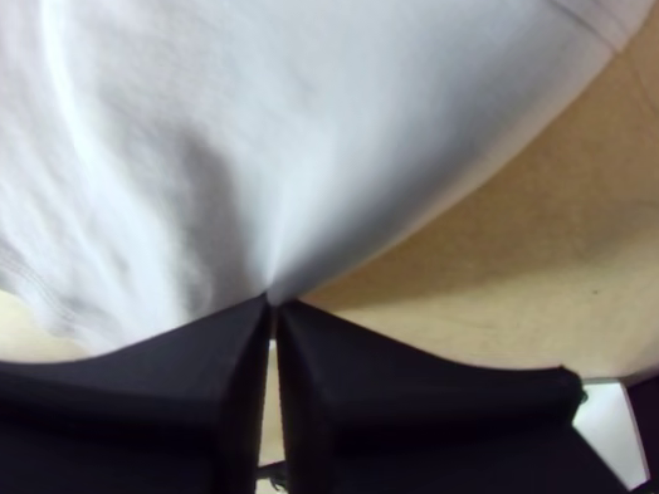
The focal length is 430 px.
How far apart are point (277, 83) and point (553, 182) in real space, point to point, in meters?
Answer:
About 0.064 m.
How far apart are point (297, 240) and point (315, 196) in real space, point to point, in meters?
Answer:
About 0.013 m.
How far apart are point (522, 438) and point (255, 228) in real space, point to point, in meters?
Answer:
About 0.074 m.
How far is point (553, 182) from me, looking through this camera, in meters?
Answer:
About 0.087 m.
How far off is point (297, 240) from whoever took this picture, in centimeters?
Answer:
About 10.0 cm.
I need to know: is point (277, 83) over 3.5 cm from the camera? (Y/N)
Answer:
Y.
